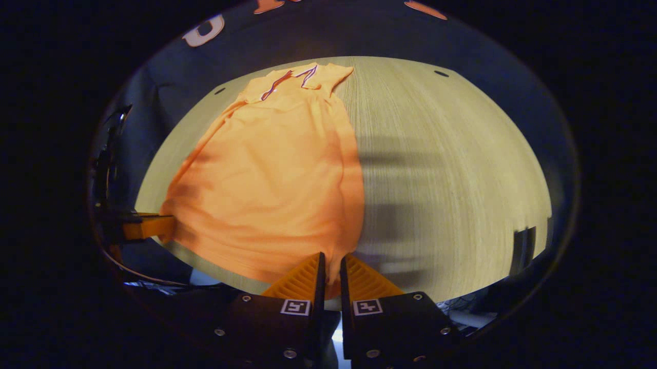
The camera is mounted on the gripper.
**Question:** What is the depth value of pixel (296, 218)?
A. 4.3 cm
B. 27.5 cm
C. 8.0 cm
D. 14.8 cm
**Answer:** D

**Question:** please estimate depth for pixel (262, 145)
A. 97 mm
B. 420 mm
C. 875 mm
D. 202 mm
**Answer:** D

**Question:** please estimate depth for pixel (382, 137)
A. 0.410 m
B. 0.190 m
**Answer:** B

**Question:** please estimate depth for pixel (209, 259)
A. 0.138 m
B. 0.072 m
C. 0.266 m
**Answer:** A

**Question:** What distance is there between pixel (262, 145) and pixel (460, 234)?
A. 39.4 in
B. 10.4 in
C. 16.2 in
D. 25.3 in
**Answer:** B

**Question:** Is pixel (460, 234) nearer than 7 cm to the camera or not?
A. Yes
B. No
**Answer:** B

